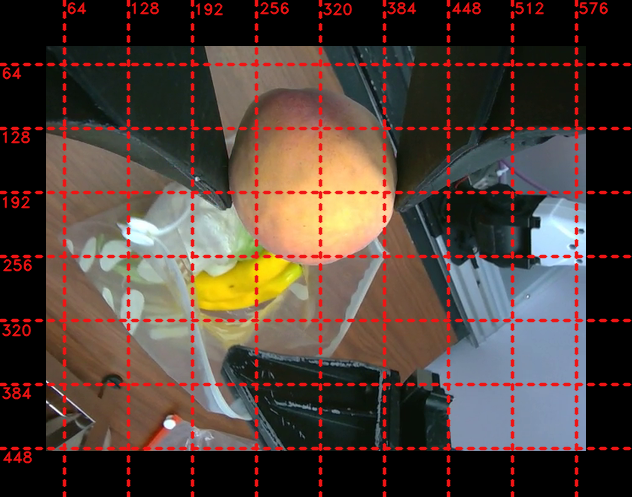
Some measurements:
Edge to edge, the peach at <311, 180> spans 6.4 cm.
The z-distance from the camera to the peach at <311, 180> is 11.1 cm.
